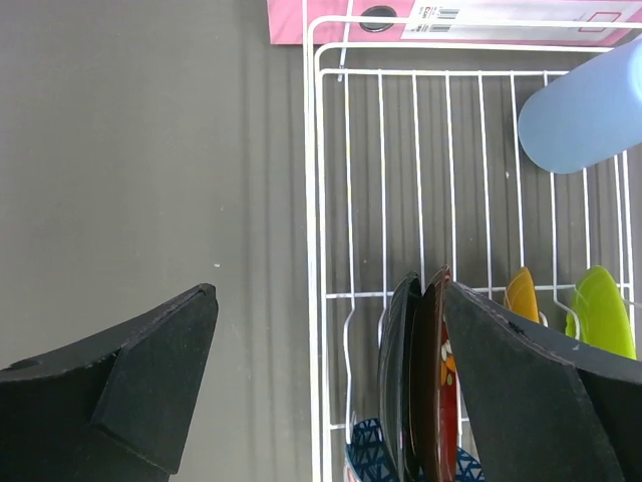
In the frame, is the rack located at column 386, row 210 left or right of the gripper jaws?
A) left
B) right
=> B
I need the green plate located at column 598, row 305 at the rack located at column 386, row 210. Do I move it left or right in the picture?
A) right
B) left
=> B
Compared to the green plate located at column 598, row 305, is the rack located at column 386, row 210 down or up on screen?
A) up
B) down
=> A
